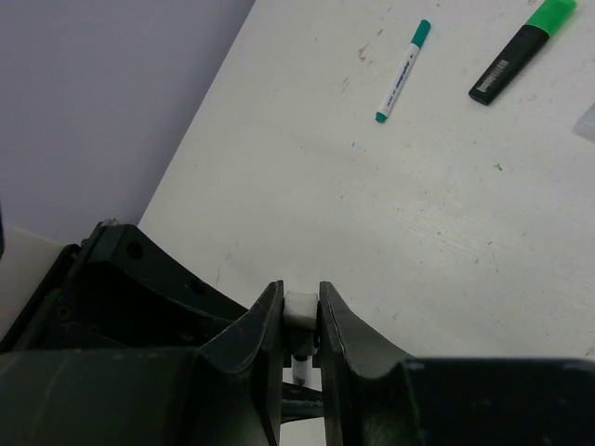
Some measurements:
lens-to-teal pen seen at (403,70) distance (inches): 15.8
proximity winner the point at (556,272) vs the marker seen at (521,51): point at (556,272)
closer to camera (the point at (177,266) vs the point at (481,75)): point at (177,266)
